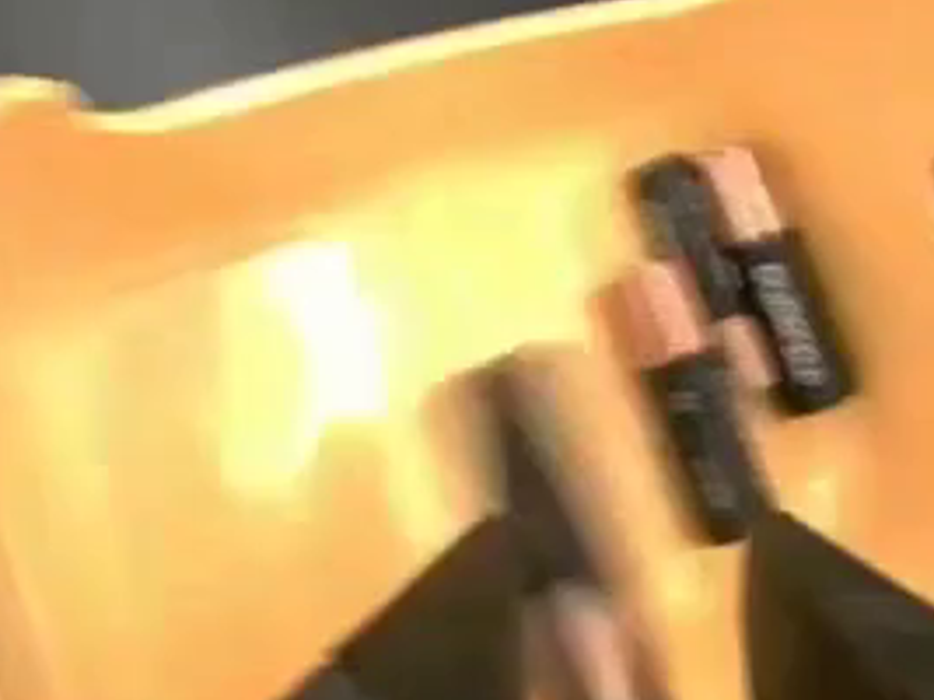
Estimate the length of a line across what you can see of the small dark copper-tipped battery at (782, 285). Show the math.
Actual size ≈ 4.3 cm
Opposite edges: (738, 147), (821, 407)
Apparent size = √((821 − 738)² + (407 − 147)²) = 273 px
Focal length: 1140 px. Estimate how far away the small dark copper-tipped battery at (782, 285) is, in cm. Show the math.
Depth = focal length × actual size / apparent size = 1140 × 4.3 / 273 = 18.0 cm
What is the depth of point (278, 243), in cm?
16.9
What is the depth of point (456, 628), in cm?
7.9
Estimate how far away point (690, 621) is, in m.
0.180
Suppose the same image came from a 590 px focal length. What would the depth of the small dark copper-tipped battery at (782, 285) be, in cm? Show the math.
Depth = focal length × actual size / apparent size = 590 × 4.3 / 273 = 9.3 cm
